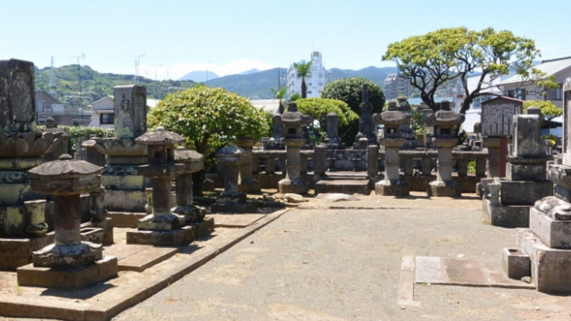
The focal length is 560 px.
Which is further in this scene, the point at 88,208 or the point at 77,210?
the point at 88,208

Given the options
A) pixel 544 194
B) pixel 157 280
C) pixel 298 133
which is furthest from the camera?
pixel 298 133

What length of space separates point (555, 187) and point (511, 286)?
147cm

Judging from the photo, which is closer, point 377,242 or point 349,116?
point 377,242

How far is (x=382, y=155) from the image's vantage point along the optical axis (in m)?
19.1

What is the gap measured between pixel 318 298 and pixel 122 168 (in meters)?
5.64

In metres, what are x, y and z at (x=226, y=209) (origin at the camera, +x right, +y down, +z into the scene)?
(-1.36, 1.13, 12.78)

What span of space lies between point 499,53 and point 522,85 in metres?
8.56

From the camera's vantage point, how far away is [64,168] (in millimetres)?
6397

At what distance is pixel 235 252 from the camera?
868 cm

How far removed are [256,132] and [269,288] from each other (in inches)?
314

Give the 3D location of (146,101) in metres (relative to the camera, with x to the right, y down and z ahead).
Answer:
(-2.81, -1.20, 11.20)

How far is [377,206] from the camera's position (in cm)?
1378

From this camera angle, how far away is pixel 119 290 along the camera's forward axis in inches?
247

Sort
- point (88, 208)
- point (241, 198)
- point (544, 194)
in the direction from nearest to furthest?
point (88, 208), point (544, 194), point (241, 198)

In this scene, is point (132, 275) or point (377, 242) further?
point (377, 242)

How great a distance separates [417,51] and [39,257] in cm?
2702

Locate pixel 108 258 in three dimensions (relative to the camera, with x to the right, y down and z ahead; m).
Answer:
(-2.19, 1.22, 6.90)

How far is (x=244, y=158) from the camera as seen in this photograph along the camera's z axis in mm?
16270

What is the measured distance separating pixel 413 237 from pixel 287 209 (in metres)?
4.15

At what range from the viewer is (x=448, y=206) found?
13978mm

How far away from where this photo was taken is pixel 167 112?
1340 cm

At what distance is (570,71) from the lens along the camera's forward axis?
41848 millimetres
